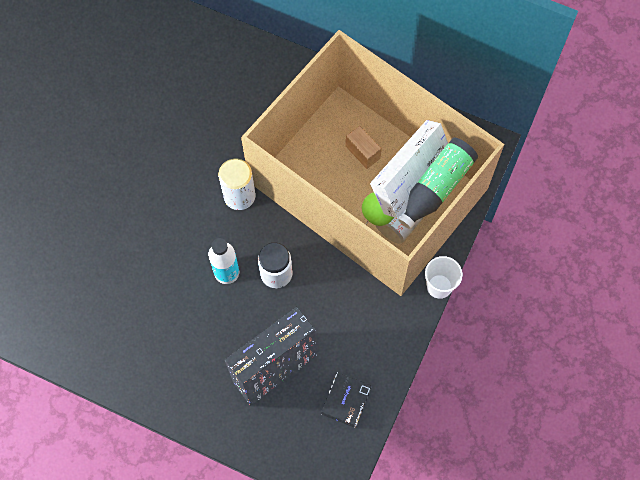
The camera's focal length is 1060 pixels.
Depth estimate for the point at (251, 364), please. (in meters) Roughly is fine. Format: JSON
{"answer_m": 1.9}
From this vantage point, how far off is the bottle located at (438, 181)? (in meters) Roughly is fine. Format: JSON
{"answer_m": 2.0}
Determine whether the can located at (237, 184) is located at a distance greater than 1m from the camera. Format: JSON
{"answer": true}
